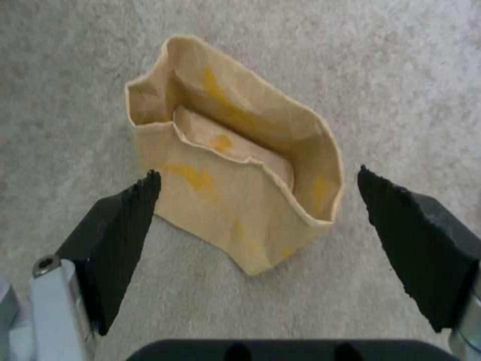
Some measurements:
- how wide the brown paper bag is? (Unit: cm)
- 16.4 centimeters.
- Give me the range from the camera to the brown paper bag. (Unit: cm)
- 20.7 centimeters.
